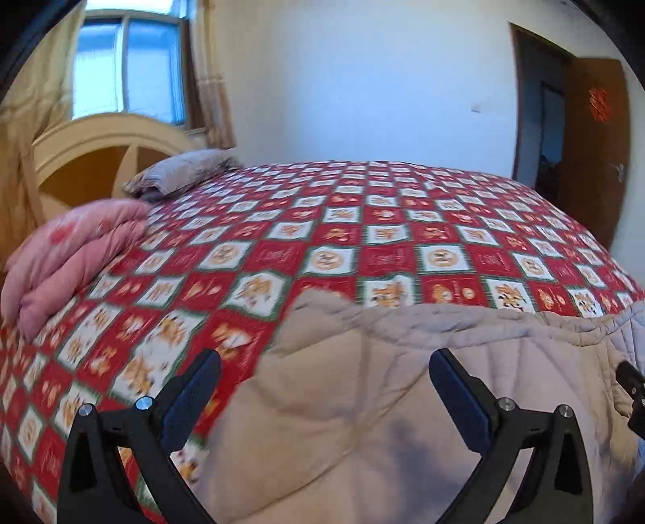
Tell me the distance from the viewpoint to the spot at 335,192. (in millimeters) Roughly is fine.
683 mm
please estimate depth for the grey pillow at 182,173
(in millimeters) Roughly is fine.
905 mm
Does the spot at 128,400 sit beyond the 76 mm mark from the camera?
Yes
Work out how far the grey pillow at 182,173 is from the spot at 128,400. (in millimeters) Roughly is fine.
1025 mm
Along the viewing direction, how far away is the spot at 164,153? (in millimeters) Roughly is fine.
1068 mm
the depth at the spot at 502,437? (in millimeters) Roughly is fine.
45 mm
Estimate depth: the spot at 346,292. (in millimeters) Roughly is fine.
340 mm
